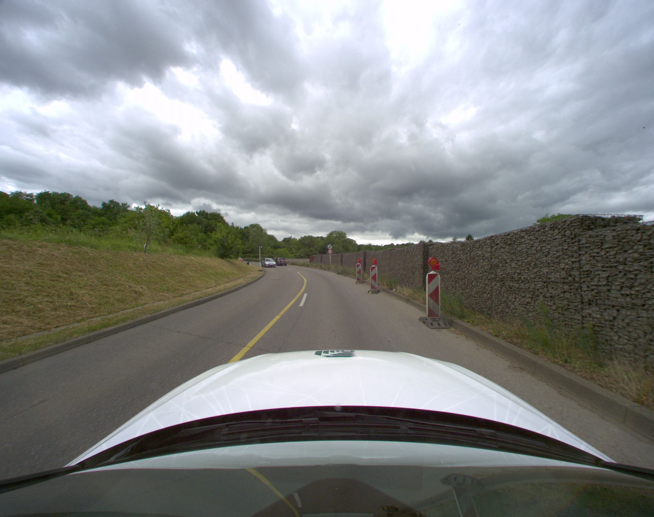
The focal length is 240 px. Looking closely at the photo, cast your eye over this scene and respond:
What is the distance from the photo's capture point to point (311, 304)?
27.5 feet

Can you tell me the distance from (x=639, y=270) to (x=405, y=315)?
422 cm

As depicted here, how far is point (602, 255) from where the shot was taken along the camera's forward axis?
3.38m

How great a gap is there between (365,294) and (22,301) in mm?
9965

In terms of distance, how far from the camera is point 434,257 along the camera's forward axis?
903 centimetres

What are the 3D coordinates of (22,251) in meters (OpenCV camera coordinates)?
(-9.28, -0.16, 7.34)

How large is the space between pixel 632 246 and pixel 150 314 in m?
9.40

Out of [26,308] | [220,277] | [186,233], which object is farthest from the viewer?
[186,233]

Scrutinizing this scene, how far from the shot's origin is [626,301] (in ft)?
10.0

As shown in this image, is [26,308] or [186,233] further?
[186,233]

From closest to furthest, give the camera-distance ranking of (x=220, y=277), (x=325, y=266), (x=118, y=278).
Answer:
(x=118, y=278)
(x=220, y=277)
(x=325, y=266)

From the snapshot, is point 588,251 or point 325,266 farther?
point 325,266

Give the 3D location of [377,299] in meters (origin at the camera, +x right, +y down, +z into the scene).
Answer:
(1.72, 1.58, 9.15)

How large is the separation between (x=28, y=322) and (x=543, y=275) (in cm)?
1025

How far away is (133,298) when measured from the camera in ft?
26.6

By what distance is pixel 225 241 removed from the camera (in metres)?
24.5

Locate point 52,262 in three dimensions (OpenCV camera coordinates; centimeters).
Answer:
(-870, 18, 763)

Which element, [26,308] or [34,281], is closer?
[26,308]

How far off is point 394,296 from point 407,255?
2476 millimetres

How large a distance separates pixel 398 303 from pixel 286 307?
3777 mm

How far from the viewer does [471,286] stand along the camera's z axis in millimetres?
6531

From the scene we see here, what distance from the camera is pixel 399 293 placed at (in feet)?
31.3

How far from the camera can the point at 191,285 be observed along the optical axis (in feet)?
39.2
